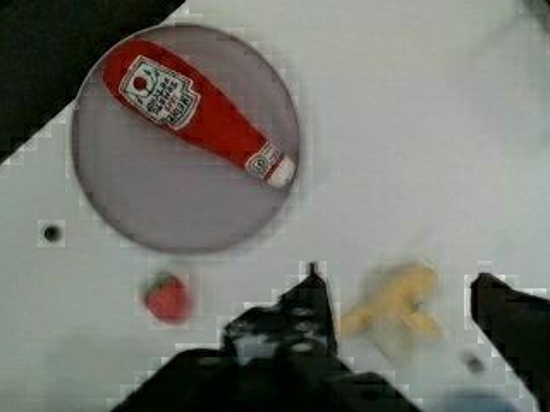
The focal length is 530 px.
i need the depth for the spot at pixel [396, 301]
Answer in mm. Answer in a sentence.
Answer: I'd estimate 574 mm.
does the spot at pixel [244, 210] sit further than 1000 mm away from the lens
Answer: nope
Estimate how far from the lens the spot at pixel [349, 294] is. Answer in mm. Tell me briefly.
Answer: Approximately 574 mm.
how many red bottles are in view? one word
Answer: One
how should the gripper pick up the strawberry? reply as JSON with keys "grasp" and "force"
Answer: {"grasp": "from above, fingers on opposite sides of the body", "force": "light, so it isn't squashed"}
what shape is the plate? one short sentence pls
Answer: The plate is round.
